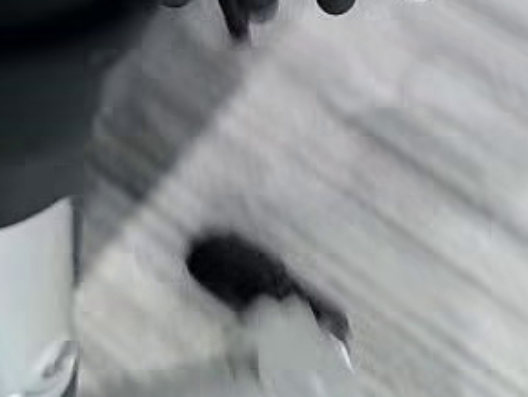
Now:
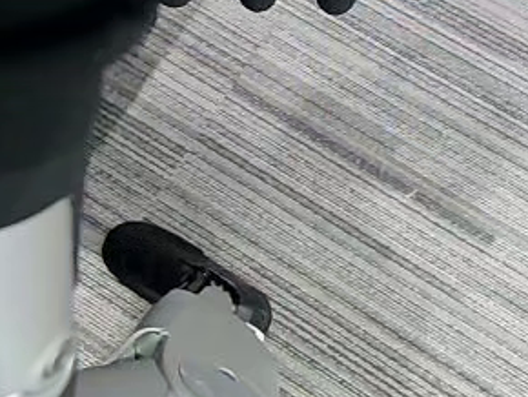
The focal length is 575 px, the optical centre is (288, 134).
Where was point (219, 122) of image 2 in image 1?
[311, 137]
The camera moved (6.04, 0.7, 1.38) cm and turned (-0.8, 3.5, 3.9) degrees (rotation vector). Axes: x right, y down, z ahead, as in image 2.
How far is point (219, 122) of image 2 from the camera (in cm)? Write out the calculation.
In image 1: (311, 137)
Lens distortion: small
Corrected for the turn = (311, 137) rotated by (0.8, -3.5, -3.9) degrees = (276, 129)
Disparity in x = 276 - 219 = 57 px
Pixels from centre = 276 - 288 = -12 px
Depth = (focal length * move right - pixels from centre * move ahead) / disparity = (575 * 6.04 - (-12) * 1.38) / 57 = (3473 - (-16.56)) / 57 = 3489.56 / 57 = 61.2 cm
